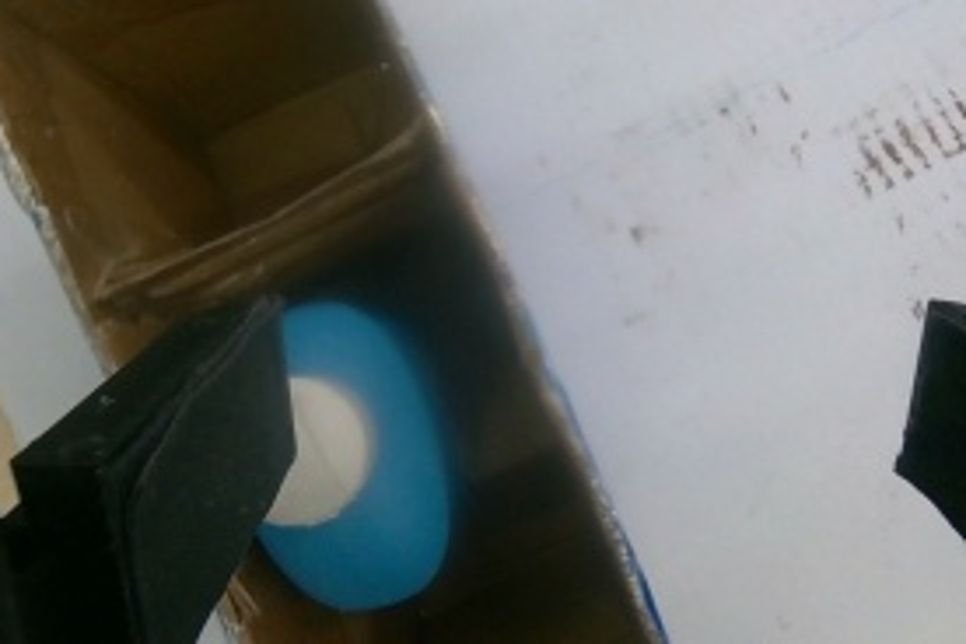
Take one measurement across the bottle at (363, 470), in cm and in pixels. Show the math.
Physical size ≈ 7.9 cm
Endpoints: (347, 611), (381, 315)
Size in pixels = √((381 - 347)² + (611 - 315)²) = 298 px
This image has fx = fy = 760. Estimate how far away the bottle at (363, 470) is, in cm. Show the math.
Depth = focal length × physical size / size in pixels = 760 × 7.9 / 298 = 20.1 cm
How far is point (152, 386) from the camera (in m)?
0.07
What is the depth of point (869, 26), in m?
0.38
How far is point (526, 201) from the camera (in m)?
0.37
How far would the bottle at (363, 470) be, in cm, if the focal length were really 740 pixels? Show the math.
Depth = focal length × physical size / size in pixels = 740 × 7.9 / 298 = 19.6 cm
